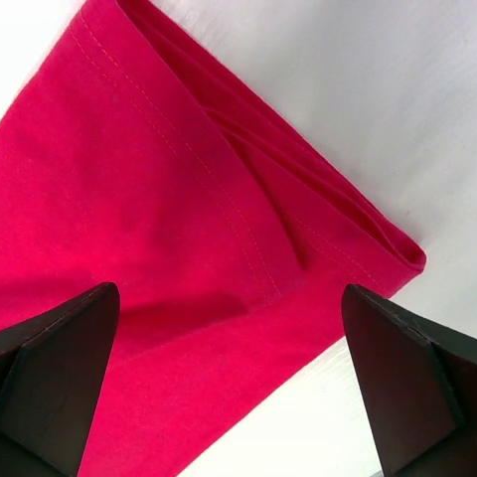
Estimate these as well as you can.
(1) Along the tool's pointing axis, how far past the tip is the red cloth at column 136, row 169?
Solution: ~4.5 centimeters
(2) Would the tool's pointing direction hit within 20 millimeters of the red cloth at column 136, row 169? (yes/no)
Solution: no
